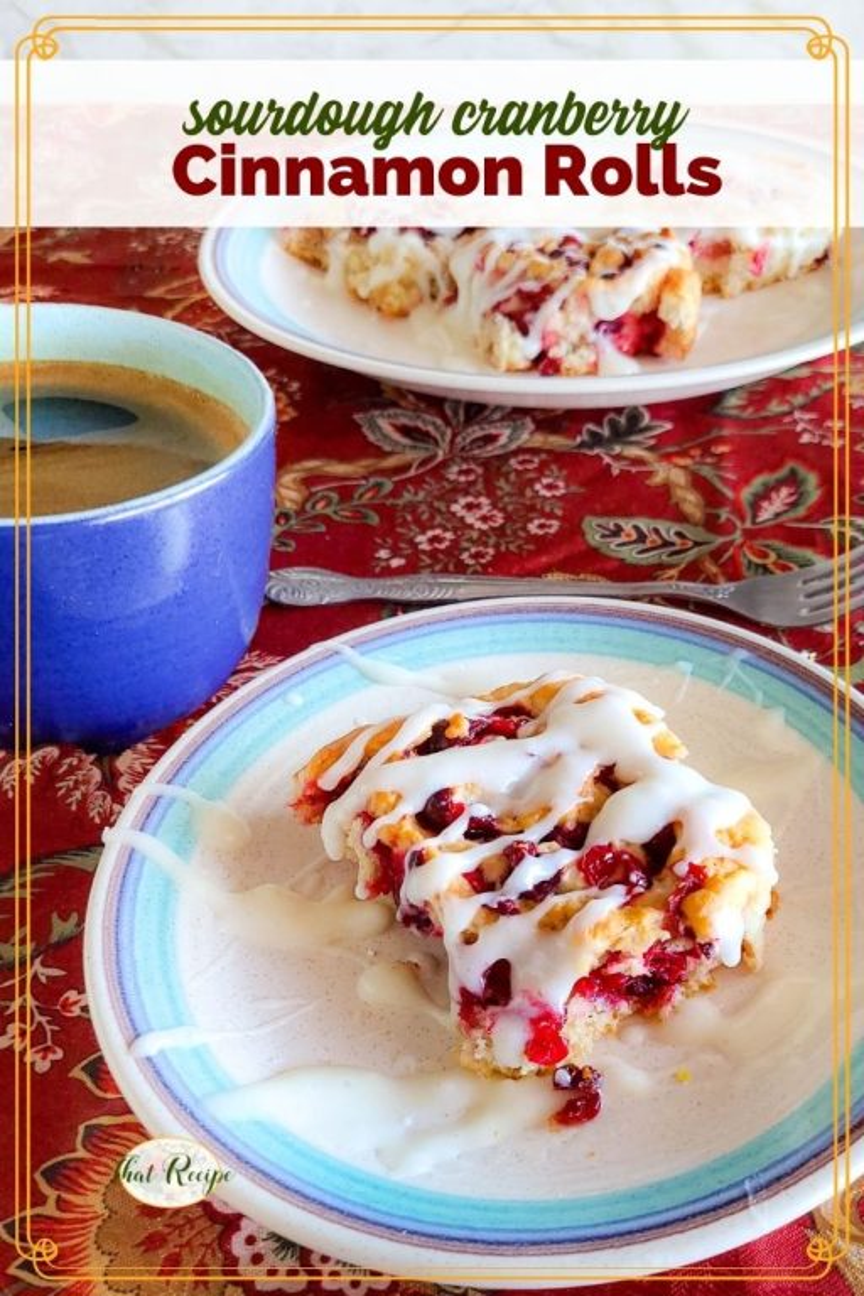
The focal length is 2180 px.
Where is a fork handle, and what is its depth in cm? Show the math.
Pixel: (459, 588)
Opposite edges: (267, 588), (729, 591)
Size in the image = sqrt((729 - 267)^2 + (591 - 588)^2) = 462 px
Actual size: about 13.3 cm
Distance from the camera = focal length * actual size / size in the image = 2180 * 13.3 / 462 = 62.8 cm
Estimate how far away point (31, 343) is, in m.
0.608
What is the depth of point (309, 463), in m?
0.711
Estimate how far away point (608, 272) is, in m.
0.728
